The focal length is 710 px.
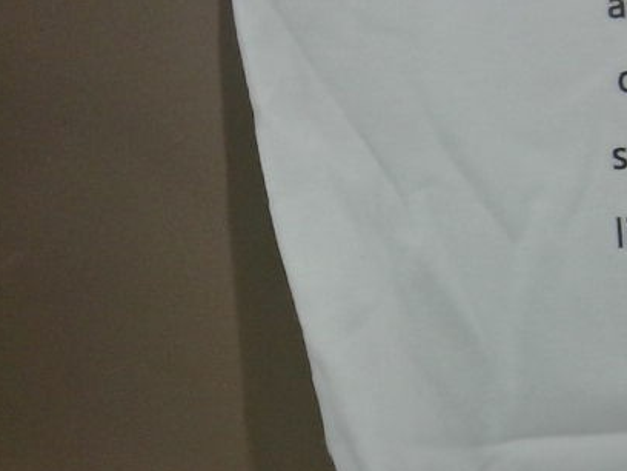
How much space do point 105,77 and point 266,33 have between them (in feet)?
0.149

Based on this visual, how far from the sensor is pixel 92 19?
0.658 ft

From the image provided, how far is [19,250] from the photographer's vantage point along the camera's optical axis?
0.630 ft

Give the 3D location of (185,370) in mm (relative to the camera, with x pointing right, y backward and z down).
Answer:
(-33, -189, 35)

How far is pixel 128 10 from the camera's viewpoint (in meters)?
0.201

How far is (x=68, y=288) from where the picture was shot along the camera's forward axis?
7.52 inches

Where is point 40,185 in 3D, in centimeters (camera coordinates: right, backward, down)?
(-7.2, -19.4, -1.3)

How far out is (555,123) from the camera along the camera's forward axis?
202 millimetres

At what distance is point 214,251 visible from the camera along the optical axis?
194 millimetres

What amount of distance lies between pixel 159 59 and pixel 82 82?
0.070ft

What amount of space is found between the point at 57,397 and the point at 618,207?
161 millimetres

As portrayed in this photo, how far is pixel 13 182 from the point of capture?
194 mm

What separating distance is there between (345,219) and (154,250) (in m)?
0.051

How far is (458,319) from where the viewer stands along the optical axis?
192 millimetres

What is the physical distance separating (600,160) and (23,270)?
0.161 meters

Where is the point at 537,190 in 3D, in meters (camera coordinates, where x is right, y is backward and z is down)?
(0.063, -0.199, -0.013)

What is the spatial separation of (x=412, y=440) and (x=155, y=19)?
13.3cm

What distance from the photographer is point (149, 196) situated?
0.640 feet
